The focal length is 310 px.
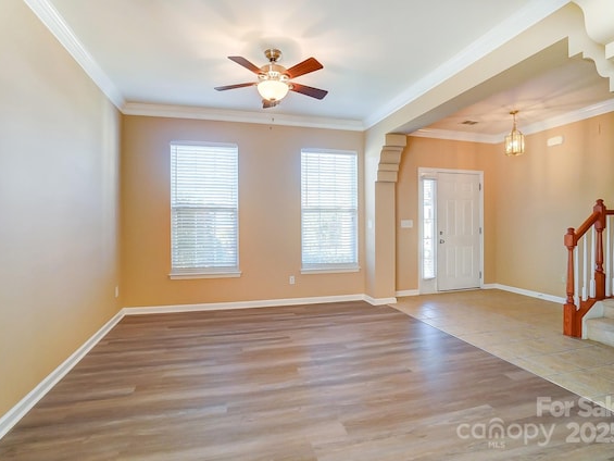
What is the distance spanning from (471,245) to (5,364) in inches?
249

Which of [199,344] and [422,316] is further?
[422,316]

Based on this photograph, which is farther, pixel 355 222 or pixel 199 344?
pixel 355 222

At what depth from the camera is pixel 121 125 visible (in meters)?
4.14

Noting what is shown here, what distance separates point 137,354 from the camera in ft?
9.77

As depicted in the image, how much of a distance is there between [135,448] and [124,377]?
38.4 inches

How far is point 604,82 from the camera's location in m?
3.58

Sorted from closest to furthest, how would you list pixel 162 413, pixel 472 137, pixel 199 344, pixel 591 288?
pixel 162 413 < pixel 199 344 < pixel 591 288 < pixel 472 137

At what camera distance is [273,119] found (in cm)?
467

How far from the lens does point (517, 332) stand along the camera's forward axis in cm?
359

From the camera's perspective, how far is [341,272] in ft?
16.6

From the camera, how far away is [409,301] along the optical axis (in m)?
4.99

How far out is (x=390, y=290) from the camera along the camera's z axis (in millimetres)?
4953

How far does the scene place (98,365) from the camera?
2.73 m

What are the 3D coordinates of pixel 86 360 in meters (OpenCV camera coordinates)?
(-2.04, 1.20, 2.83)

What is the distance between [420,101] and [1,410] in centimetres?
448

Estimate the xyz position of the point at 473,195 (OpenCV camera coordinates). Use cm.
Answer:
(308, -66, 582)

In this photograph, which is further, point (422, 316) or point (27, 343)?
point (422, 316)

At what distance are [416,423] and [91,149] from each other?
3.77 meters

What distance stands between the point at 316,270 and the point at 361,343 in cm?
178

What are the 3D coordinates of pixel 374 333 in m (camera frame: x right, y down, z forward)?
(0.77, 1.18, 3.58)

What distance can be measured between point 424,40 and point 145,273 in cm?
431

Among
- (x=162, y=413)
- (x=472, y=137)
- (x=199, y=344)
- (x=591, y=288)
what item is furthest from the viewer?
(x=472, y=137)
